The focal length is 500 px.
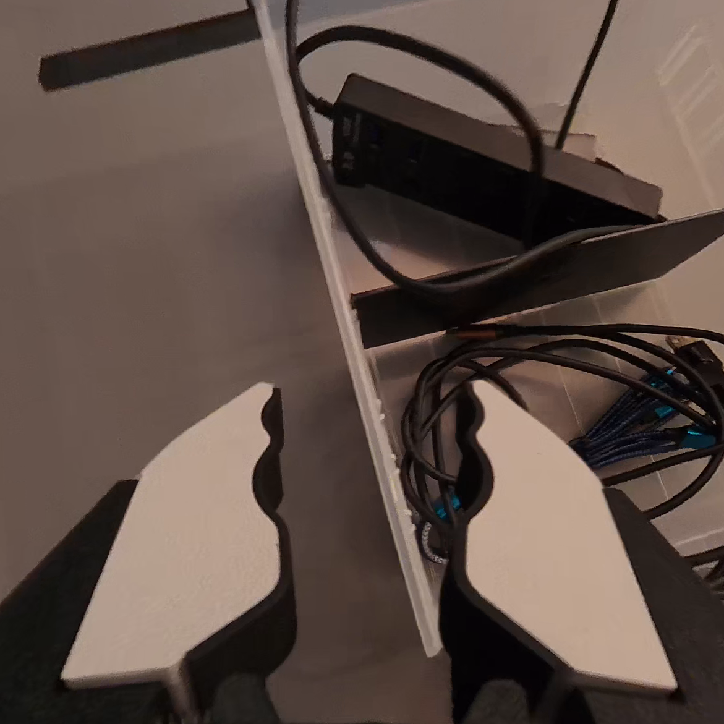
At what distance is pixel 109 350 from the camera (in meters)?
0.29

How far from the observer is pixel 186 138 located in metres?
0.33

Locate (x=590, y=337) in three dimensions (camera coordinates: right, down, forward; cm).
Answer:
(13.5, -1.2, 29.3)

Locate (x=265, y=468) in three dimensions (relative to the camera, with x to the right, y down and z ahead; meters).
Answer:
(-0.019, 0.021, 0.096)

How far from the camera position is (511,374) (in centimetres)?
28.6

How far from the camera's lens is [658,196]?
0.26m

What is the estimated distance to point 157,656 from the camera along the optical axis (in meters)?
0.06

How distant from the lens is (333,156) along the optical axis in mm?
294

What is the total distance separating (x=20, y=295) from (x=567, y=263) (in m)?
0.30

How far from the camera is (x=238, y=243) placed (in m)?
0.31

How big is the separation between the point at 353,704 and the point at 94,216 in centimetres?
31.0

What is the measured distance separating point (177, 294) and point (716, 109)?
0.29 meters

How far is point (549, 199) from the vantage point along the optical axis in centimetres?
26.4

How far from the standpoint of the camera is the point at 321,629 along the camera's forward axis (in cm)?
24.6

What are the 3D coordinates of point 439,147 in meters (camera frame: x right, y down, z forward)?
(0.040, -0.105, 0.264)
